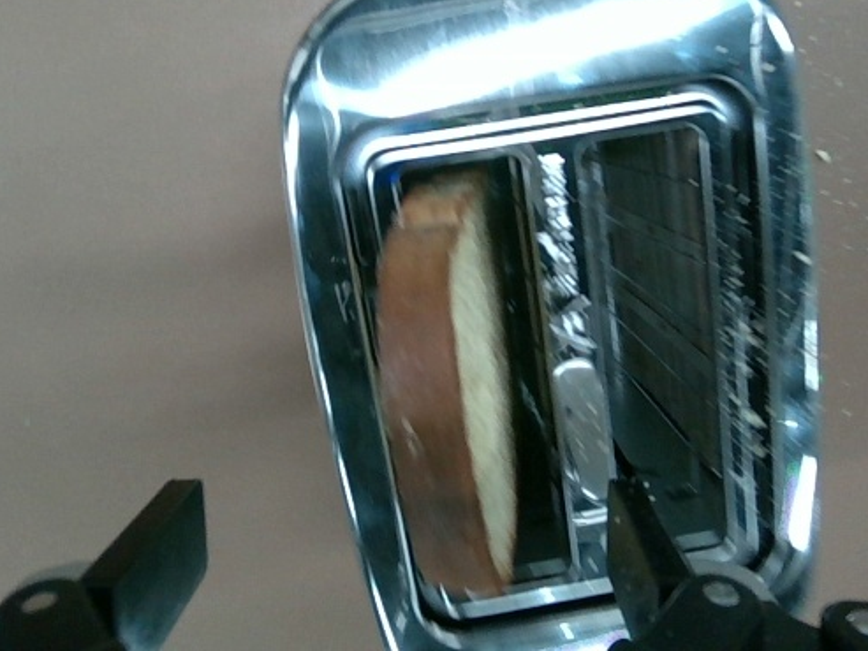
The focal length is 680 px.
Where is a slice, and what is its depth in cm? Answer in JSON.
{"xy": [442, 356], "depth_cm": 15.3}
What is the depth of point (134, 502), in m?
0.396
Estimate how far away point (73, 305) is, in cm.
37.3
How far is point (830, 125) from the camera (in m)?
0.380
